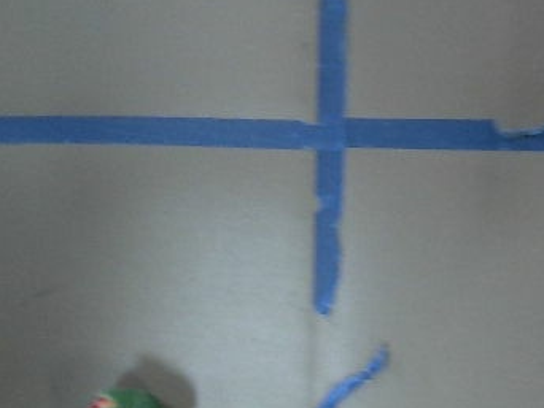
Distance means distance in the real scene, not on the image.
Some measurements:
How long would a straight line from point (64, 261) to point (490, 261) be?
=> 15.5 centimeters.
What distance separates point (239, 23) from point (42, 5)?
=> 7.3 centimeters.
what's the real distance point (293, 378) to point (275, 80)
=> 10.5 centimeters.
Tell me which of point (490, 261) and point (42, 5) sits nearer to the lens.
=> Point (490, 261).
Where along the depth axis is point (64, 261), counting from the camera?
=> 28.3 centimeters.
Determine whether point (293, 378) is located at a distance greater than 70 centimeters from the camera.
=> No.
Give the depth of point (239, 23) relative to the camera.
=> 25.0 centimeters.
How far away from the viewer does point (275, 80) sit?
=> 24.9 centimeters.
